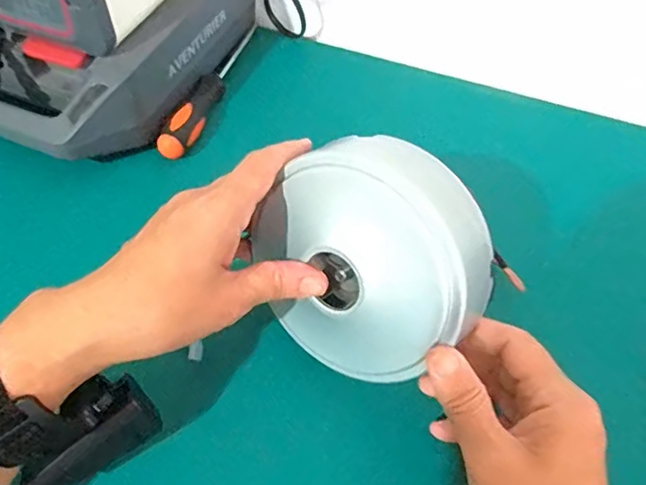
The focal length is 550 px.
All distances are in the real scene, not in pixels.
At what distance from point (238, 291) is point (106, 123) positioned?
20.9cm

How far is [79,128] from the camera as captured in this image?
0.390 metres

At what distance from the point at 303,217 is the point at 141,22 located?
232mm

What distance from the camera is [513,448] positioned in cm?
25.0

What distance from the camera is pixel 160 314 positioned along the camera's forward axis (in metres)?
0.233

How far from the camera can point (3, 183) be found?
497 millimetres

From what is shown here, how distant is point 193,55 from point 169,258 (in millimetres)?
259

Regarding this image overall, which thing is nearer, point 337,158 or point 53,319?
point 53,319

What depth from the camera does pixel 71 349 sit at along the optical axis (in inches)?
8.58

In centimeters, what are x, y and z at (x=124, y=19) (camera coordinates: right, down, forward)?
(-13.9, -15.6, 38.0)

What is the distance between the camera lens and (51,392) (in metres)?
0.222

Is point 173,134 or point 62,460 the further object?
point 173,134

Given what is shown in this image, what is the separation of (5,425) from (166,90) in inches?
11.14

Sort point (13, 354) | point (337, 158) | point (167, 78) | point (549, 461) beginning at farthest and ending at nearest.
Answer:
point (167, 78), point (337, 158), point (549, 461), point (13, 354)

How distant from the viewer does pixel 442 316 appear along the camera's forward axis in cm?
26.5

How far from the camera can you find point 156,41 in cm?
40.5

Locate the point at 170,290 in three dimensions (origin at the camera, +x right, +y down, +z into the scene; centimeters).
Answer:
(-6.7, 2.1, 23.6)

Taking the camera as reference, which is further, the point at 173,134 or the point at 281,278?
the point at 173,134

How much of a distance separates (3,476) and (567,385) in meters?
0.260

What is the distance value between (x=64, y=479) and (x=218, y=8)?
1.225ft

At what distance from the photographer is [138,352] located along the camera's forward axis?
0.234 meters

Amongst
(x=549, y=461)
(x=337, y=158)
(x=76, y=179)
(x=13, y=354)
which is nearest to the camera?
(x=13, y=354)

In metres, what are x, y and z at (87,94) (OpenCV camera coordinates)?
(-0.171, -0.107, 0.388)
